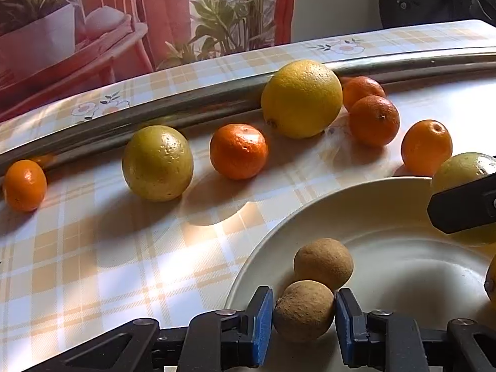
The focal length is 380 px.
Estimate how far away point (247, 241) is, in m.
0.21
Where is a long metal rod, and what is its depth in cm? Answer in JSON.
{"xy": [238, 96], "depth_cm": 28.3}
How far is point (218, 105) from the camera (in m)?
0.28
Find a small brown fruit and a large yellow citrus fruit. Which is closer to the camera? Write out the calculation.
Small brown fruit: pixel (323, 260), depth ≈ 16.7 cm
Large yellow citrus fruit: pixel (301, 98), depth ≈ 24.8 cm
Compare the depths: 16.7 < 24.8
Closer: small brown fruit
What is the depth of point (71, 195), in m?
0.24
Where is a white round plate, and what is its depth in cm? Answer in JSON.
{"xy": [409, 269], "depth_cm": 19.4}
